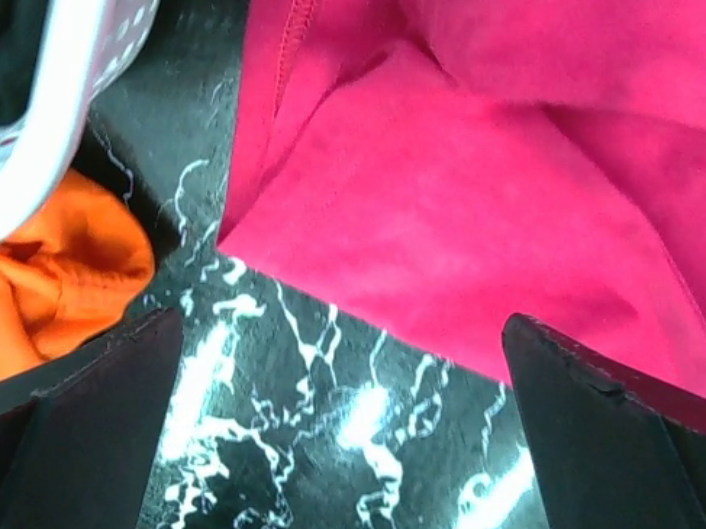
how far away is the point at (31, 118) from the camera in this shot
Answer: approx. 11.4 centimeters
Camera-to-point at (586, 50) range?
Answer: approx. 15.5 centimeters
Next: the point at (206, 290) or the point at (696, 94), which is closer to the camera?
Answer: the point at (696, 94)
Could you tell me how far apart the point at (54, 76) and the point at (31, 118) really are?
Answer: approx. 1.2 centimeters
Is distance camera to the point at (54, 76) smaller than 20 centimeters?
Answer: yes
